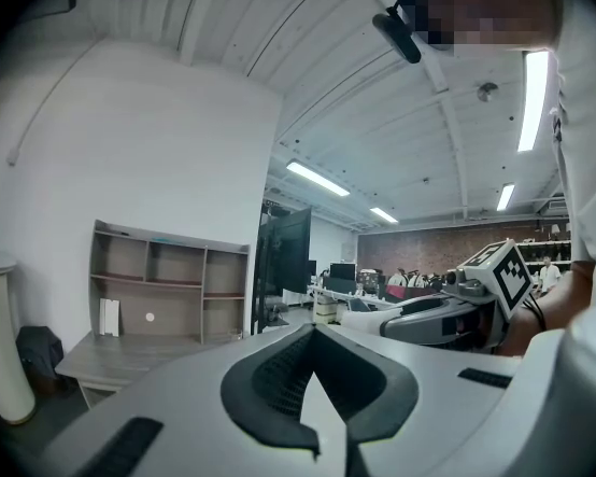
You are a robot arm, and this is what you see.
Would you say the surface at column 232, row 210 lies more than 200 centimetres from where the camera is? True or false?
false
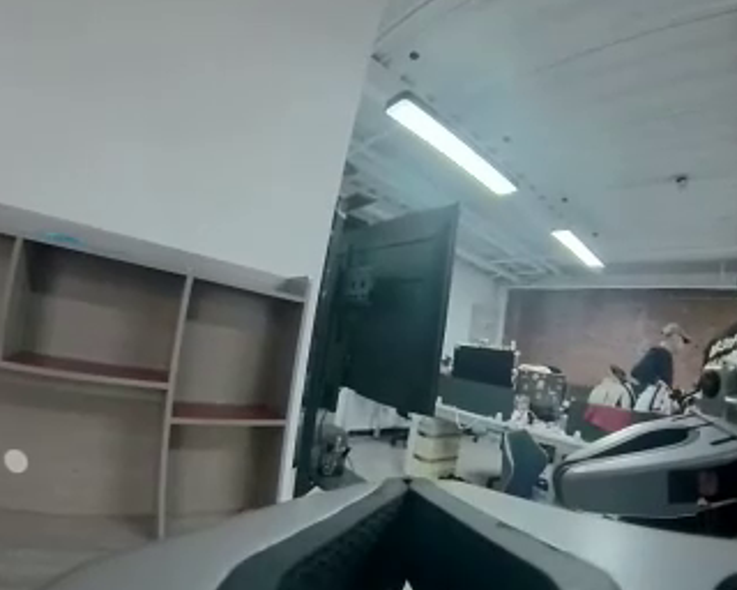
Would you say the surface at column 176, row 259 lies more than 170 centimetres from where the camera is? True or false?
false
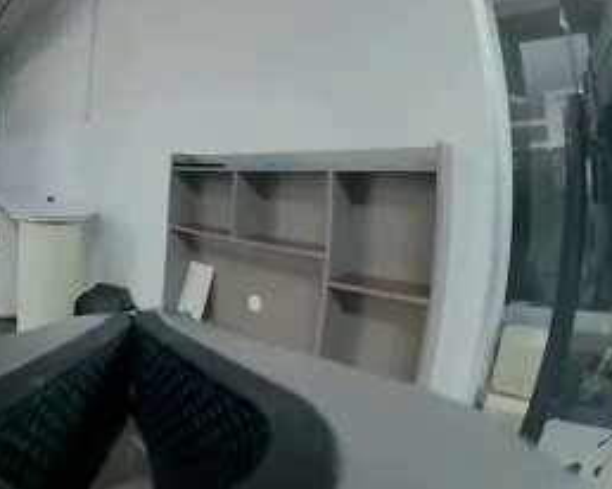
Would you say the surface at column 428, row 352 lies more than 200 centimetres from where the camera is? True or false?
false
